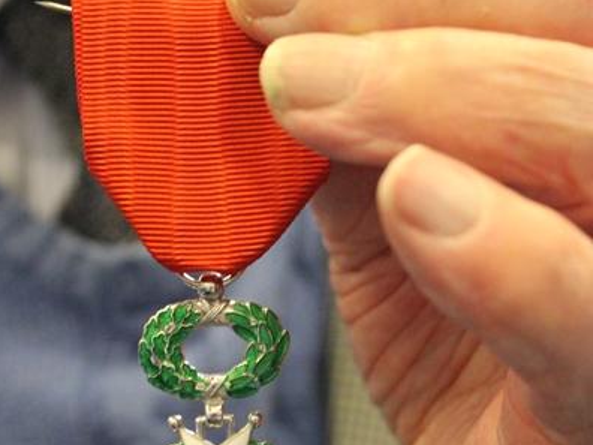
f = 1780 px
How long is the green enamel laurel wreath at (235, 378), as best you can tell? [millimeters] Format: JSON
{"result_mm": 23}
